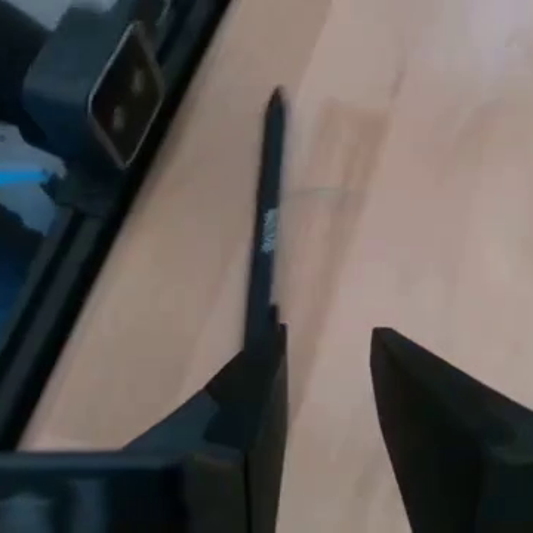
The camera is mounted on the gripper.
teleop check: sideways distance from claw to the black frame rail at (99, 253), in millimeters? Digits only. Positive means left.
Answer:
92
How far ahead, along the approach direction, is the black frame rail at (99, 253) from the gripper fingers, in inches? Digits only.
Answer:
3.9
